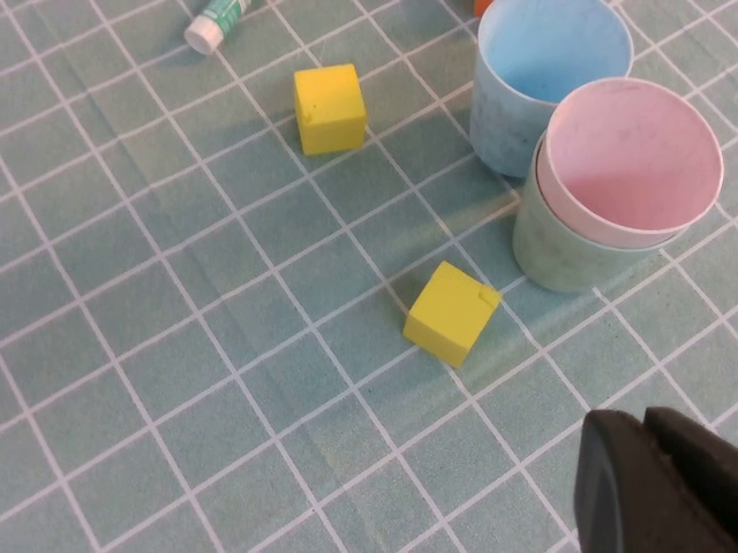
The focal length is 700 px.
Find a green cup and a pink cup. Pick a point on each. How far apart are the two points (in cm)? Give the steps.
Green cup: pixel (565, 255), depth ≈ 33.2 cm
Pink cup: pixel (632, 163), depth ≈ 35.0 cm
Gap in the image plane ≈ 6.0 cm
Depth gap = 35.0 - 33.2 = 1.8 cm
Total distance = √(gap in the image plane² + depth gap²) = √(6.0² + 1.8²) = 6.3 cm
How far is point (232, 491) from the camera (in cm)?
34.3
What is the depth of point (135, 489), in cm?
34.2
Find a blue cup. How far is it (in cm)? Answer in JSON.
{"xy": [542, 69], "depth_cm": 40.7}
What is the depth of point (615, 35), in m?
0.365
